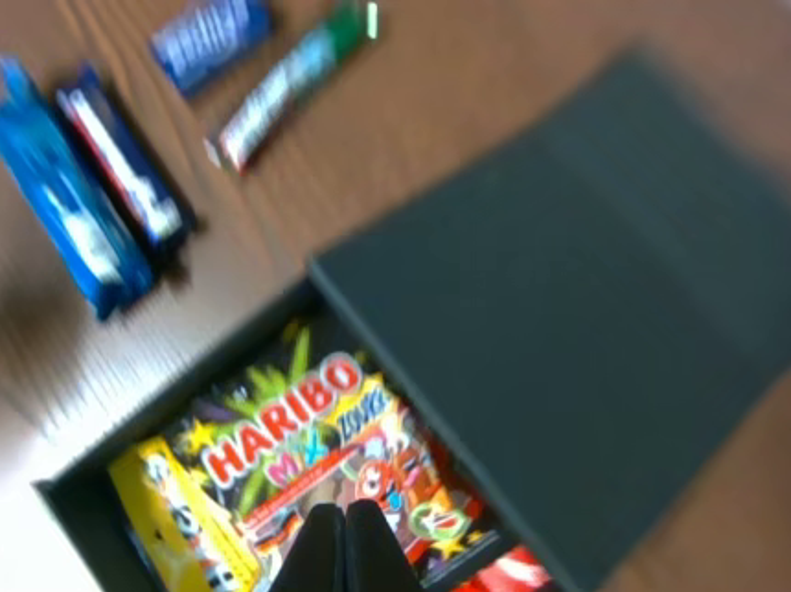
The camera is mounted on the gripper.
the blue packet at (107, 263) long side (m): 0.159
width of the blue packet at (107, 263) in scene (m): 0.041
depth of the blue packet at (107, 263) (m): 0.359
